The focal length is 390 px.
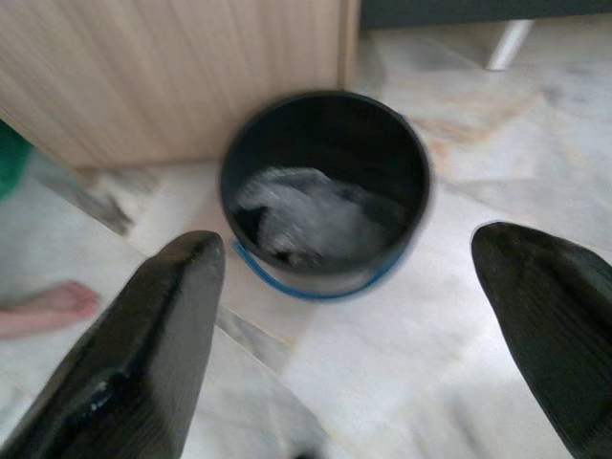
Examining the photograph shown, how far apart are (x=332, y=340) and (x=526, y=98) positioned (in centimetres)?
68.1

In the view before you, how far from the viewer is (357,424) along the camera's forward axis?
65.6cm

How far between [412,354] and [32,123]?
76.6 centimetres

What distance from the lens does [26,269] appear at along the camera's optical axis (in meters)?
0.811

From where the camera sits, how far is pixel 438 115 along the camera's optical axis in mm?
846

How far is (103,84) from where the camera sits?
562mm

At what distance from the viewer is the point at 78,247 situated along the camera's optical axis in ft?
2.645

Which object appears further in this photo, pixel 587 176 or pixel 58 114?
pixel 587 176

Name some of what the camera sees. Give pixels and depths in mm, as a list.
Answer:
- black rubbish bin [325, 191]: 724 mm
- marble floor [497, 172]: 805 mm

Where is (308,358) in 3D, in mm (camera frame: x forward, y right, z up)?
(693, 3, -236)

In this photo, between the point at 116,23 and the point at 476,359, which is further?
the point at 476,359

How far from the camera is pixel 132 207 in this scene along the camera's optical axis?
2.681 feet

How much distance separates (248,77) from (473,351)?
0.599 metres

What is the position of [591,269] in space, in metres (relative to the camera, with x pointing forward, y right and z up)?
(0.068, 0.051, -0.007)

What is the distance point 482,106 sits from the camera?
0.849 meters

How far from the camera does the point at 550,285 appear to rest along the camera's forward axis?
0.229 ft

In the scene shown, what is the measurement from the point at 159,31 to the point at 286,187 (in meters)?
0.299
